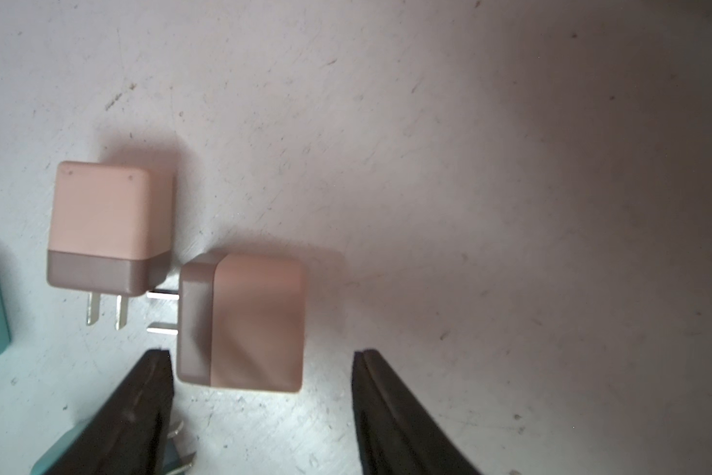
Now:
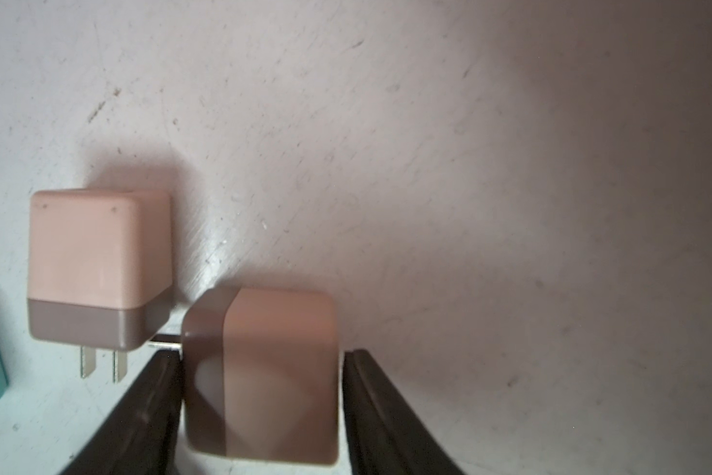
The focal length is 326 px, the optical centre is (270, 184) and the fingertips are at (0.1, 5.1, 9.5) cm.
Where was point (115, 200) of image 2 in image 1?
[131, 170]
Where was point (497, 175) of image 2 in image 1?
[434, 169]
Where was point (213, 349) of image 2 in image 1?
[204, 299]
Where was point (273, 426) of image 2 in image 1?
[250, 361]
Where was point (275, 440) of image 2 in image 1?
[251, 373]
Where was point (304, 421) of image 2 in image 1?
[276, 358]
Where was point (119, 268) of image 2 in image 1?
[131, 226]
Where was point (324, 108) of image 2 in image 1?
[304, 110]
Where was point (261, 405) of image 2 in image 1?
[242, 344]
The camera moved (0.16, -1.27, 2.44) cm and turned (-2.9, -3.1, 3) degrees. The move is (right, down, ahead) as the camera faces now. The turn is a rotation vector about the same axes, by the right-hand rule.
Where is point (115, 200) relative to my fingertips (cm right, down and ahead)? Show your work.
Same point in image 1: (131, 170)
Lens distortion: small
Corrected for the turn = (131, 170) rotated by (2.9, 3.1, -3) degrees = (150, 161)
Disparity in y = 161 - 200 = -39 px
Pixels from centre = 161 - 184 = -23 px
Depth = (focal length × move down - pixels from centre × move ahead) / disparity = (326 × (-1.27) - (-23) × 2.44) / (-39) = (-414.02 - (-56.12)) / (-39) = -357.9 / (-39) = 9.2 cm
Right of the camera = (x - centre x) × depth / focal length = (115 - 270) × 9.2 / 326 = -4.4 cm
Down from the camera = (y - centre y) × depth / focal length = (200 - 184) × 9.2 / 326 = 0.5 cm
From the fingertips = (right, down, depth) - fingertips = (-4.4, 0.5, 9.2) - (0.1, 5.1, 9.5) = (-4.5, -4.6, -0.3) cm
If I closed now, would that point be between the fingertips? no
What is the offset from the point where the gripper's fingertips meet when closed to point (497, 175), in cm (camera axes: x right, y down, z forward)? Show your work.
Same point in image 1: (434, 169)
Lens distortion: small
Corrected for the turn = (434, 169) rotated by (2.9, 3.1, -3) degrees = (456, 142)
Disparity in x = 456 - 497 = -41 px
Pixels from centre = 456 - 270 = 186 px
Depth = (focal length × move right - pixels from centre × move ahead) / disparity = (326 × 0.16 - 186 × 2.44) / (-41) = (52.16 - 453.84) / (-41) = -401.68 / (-41) = 9.8 cm
Right of the camera = (x - centre x) × depth / focal length = (497 - 270) × 9.8 / 326 = 6.8 cm
Down from the camera = (y - centre y) × depth / focal length = (175 - 184) × 9.8 / 326 = -0.3 cm
From the fingertips = (right, down, depth) - fingertips = (6.8, -0.3, 9.8) - (0.1, 5.1, 9.5) = (6.7, -5.4, 0.3) cm
If I closed now, would that point be between the fingertips? no
